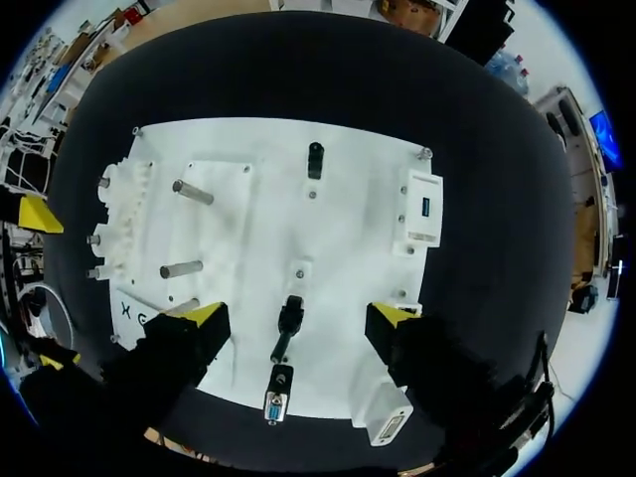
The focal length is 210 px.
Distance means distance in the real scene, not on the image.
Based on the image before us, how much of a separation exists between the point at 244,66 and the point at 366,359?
0.288 m

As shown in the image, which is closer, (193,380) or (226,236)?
(193,380)

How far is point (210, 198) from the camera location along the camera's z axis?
138 mm

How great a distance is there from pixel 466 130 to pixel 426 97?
0.174 feet

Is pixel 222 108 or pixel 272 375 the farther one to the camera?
pixel 222 108

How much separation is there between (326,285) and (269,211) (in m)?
0.064

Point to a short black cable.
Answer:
[288,319]

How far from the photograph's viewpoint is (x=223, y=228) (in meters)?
0.143

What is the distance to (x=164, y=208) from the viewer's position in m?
0.147

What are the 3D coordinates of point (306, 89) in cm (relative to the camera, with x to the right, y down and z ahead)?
(-0.1, -12.6, 15.4)

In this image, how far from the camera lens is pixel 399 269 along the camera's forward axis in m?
0.136

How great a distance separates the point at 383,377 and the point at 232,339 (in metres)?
0.115

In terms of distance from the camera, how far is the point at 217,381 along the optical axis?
0.138m

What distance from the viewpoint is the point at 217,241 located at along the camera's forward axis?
143 millimetres

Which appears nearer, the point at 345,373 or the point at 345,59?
the point at 345,373

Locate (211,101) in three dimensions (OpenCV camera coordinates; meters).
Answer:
(-0.091, -0.125, 0.156)

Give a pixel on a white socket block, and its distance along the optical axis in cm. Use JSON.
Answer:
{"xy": [422, 208], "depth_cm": 11.8}

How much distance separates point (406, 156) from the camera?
0.140 m

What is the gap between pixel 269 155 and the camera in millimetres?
145
